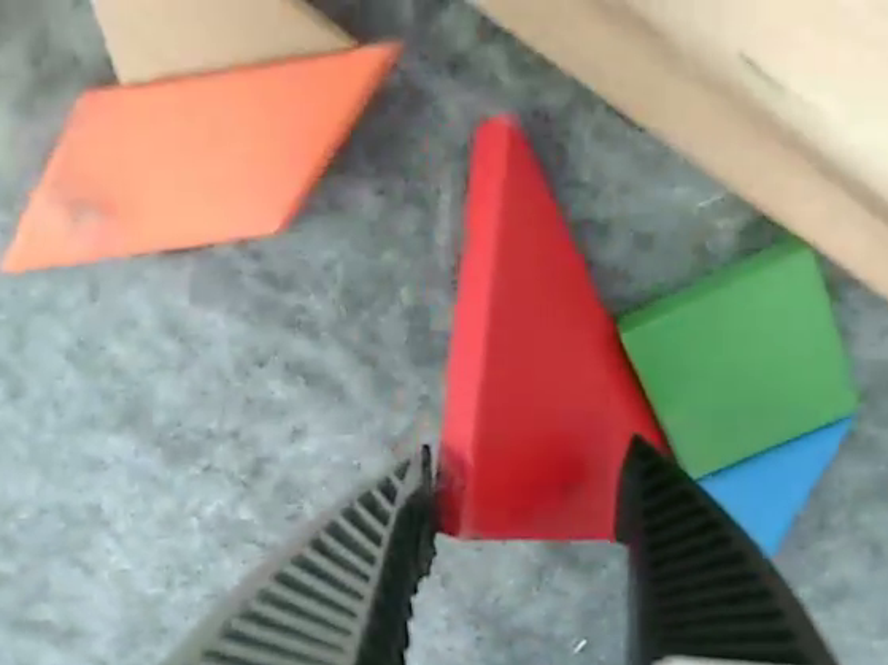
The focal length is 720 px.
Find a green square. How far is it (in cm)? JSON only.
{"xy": [739, 357], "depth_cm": 13.3}
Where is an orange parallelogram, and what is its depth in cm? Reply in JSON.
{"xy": [199, 151], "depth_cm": 11.3}
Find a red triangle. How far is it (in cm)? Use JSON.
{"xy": [525, 399], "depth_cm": 12.0}
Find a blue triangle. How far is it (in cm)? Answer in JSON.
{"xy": [779, 484], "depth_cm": 14.6}
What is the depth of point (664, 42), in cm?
11.6
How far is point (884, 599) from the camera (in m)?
0.169
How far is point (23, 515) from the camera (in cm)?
15.3
